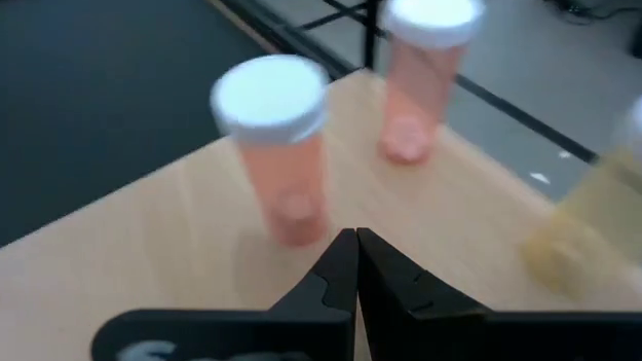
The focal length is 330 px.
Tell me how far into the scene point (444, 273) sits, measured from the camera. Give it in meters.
0.113 m
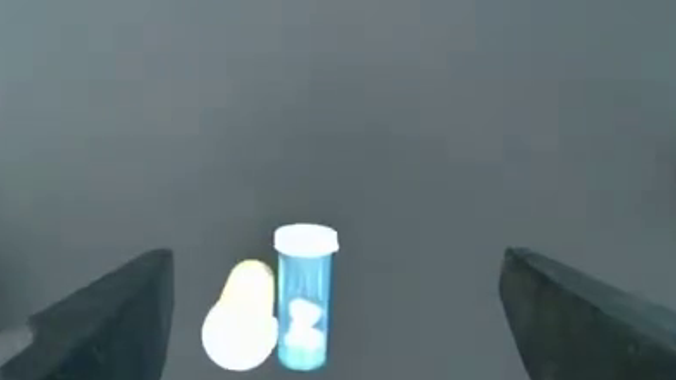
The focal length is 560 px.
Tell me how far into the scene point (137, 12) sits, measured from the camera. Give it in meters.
0.241 m
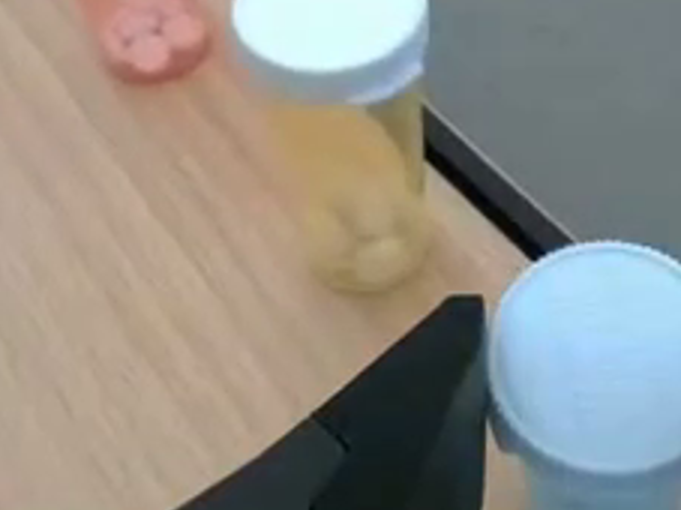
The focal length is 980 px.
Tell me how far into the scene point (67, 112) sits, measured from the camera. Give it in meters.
0.210 m
